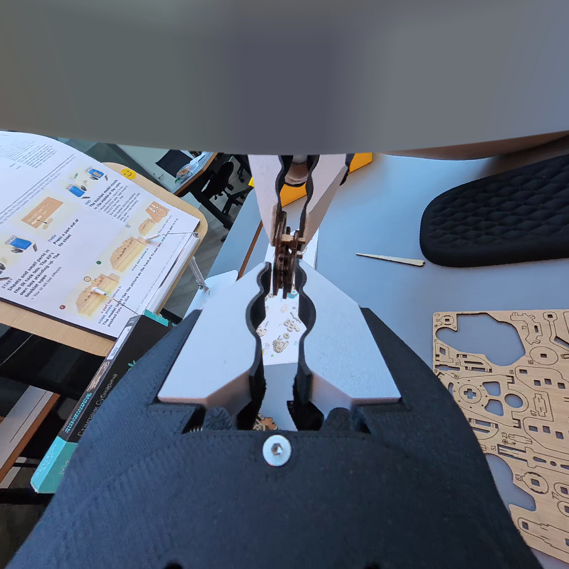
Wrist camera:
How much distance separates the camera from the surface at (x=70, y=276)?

37.9 centimeters.

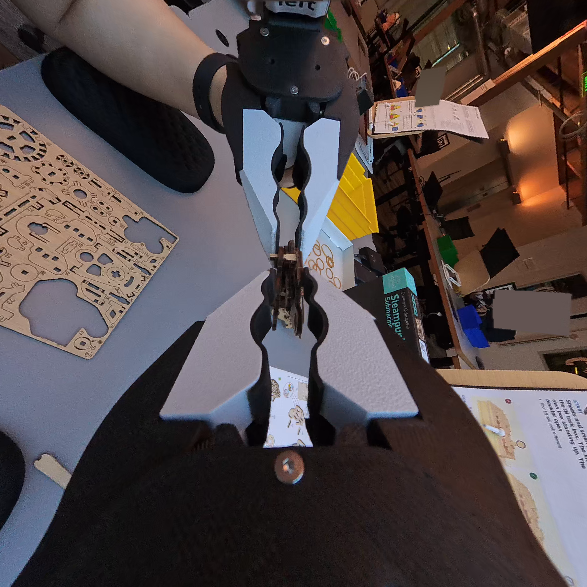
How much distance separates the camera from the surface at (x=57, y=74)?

25.4 centimeters.

